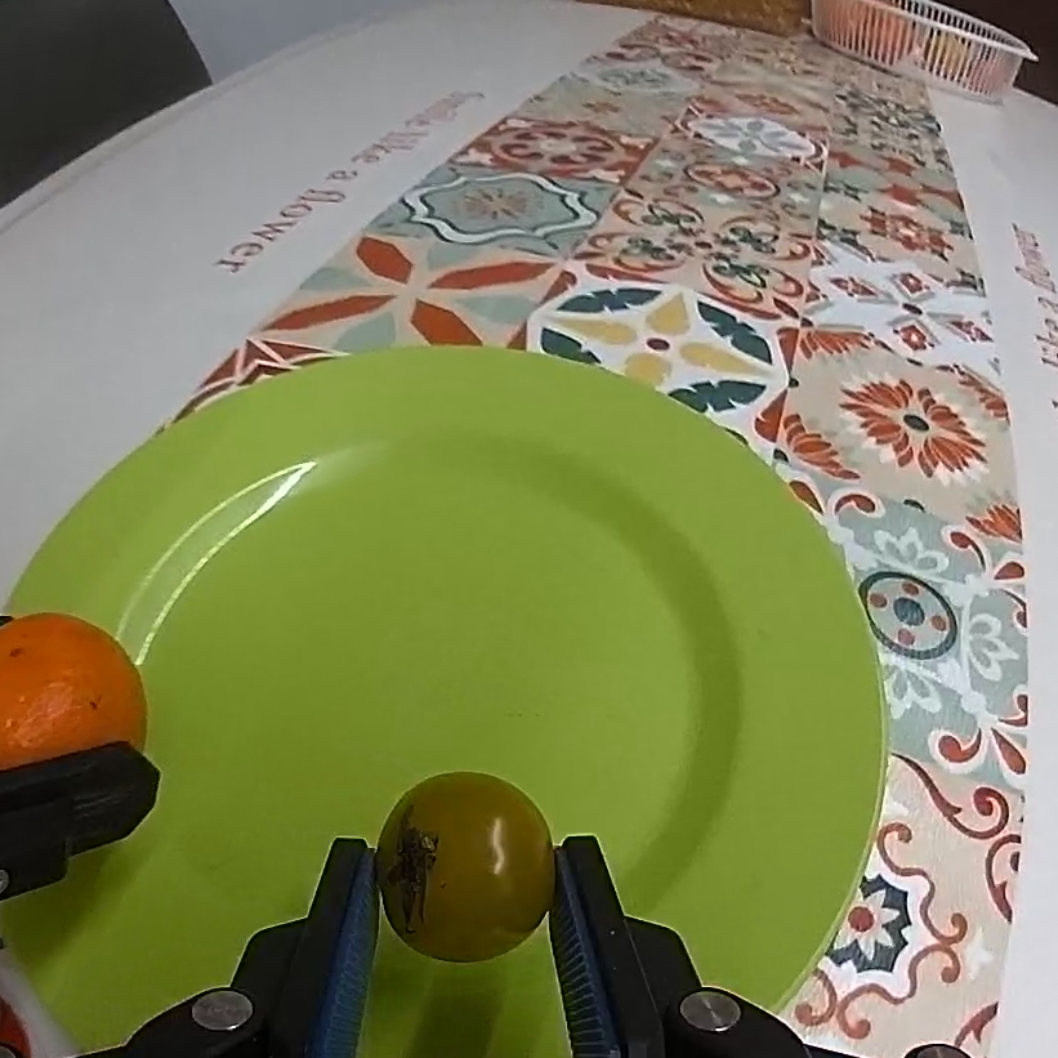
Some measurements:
If the oval orange fruit at <40, 687> and the green-yellow fruit at <463, 862> traded places, would the oval orange fruit at <40, 687> then be on the left or right of the green-yellow fruit at <463, 862> in the photo?
A: left
B: right
=> B
If the green-yellow fruit at <463, 862> and the oval orange fruit at <40, 687> traded places in a tray, with the green-yellow fruit at <463, 862> moving to where the oval orange fruit at <40, 687> is, which way in the image would the green-yellow fruit at <463, 862> move, left or right?
A: left
B: right
=> A
